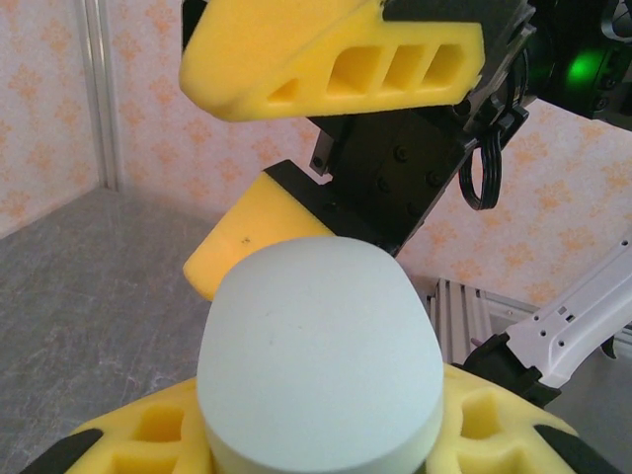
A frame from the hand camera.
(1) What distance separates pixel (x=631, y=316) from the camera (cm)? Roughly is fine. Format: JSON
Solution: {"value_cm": 36}
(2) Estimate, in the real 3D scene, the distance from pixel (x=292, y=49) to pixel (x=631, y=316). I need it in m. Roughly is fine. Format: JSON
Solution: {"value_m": 0.44}
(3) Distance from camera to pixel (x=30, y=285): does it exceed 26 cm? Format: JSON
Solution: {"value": true}
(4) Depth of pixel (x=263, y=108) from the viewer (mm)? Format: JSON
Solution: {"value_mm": 70}
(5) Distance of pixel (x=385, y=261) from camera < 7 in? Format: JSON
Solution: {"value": true}
